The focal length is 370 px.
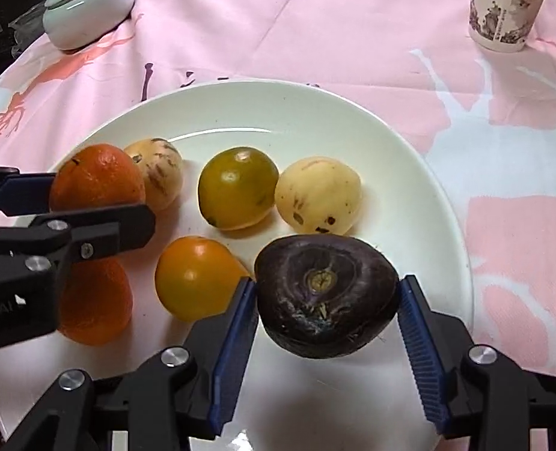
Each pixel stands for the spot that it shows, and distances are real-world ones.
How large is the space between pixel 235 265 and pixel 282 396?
0.195 ft

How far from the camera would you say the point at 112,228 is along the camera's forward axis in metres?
0.128

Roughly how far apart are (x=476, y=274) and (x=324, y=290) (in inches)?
3.51

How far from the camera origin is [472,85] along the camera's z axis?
0.219m

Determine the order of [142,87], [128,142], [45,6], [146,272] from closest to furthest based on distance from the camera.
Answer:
[146,272] → [128,142] → [142,87] → [45,6]

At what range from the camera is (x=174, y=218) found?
0.207 m

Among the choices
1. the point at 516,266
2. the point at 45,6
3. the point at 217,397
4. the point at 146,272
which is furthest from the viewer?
the point at 45,6

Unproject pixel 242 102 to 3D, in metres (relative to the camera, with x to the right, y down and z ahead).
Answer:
(-0.023, -0.074, 0.217)

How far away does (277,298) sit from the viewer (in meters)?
0.114

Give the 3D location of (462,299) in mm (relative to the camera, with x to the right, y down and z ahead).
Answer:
(66, 28, 122)

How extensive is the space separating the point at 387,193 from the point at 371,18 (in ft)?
0.706

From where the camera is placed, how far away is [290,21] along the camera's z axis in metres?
0.313

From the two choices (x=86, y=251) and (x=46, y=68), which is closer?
(x=86, y=251)

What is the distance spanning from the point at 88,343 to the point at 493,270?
0.648 ft

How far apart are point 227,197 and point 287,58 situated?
0.556 ft

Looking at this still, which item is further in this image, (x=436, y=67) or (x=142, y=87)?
(x=142, y=87)

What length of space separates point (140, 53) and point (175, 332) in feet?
0.959

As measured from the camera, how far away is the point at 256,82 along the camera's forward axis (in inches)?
8.37

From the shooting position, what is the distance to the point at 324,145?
195mm

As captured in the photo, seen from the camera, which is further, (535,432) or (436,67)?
(436,67)

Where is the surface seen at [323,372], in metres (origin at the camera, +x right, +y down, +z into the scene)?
(0.017, 0.062, 0.147)

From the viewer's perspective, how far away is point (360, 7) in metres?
0.304

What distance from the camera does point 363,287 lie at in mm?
109
